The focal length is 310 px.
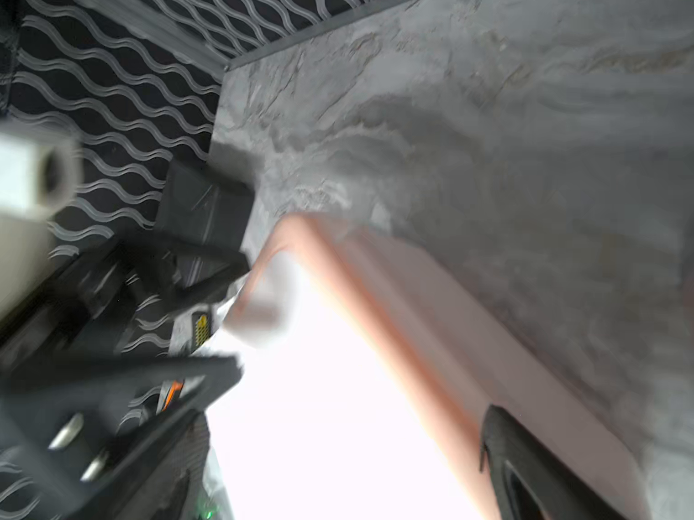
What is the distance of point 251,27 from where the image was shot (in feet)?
1.632

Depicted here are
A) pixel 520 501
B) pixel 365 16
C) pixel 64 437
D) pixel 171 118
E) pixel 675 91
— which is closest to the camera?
pixel 520 501

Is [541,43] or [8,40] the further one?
[8,40]

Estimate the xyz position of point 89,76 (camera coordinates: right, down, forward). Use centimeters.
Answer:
(-43.3, -28.8, 51.0)

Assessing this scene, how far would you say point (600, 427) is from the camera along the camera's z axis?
0.187m

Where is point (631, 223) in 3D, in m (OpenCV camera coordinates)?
(0.178, -0.021, 0.191)

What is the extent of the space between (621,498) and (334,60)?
0.446 m

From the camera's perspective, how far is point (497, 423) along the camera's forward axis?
0.088 meters

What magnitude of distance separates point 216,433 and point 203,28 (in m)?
0.615

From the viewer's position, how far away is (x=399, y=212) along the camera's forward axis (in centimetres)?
30.1

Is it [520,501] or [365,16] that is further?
[365,16]

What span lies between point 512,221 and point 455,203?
0.049 metres

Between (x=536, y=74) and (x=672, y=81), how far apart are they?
7.9 cm

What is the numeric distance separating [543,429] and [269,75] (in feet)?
1.759

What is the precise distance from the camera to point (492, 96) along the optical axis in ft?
0.833

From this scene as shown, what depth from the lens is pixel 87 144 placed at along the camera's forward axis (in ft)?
1.731

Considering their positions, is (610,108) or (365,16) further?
(365,16)

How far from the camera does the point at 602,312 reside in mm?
196

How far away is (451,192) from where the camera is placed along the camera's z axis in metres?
0.269

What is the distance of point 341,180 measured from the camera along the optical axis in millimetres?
357

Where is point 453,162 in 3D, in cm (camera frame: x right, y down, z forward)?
(9.5, -8.1, 27.1)

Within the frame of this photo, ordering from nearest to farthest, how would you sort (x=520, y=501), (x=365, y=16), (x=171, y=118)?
(x=520, y=501) → (x=365, y=16) → (x=171, y=118)

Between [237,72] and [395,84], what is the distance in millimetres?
383
